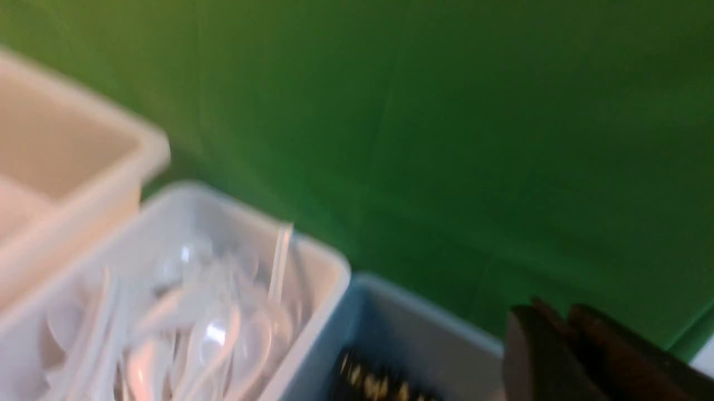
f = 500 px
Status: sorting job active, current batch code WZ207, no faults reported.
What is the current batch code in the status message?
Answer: The current batch code is WZ207.
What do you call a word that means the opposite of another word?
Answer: An antonym
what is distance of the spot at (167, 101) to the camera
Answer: approx. 48.4 centimeters
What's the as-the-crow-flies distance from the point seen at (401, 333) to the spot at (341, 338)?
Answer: approx. 6.1 centimeters
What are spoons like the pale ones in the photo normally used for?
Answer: They are normally used for eating or stirring food.
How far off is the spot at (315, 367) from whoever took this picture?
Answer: approx. 45.3 centimeters
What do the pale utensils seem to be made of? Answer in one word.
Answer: Plastic
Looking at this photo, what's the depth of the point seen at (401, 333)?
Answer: approx. 50.1 centimeters
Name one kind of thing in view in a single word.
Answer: Bins
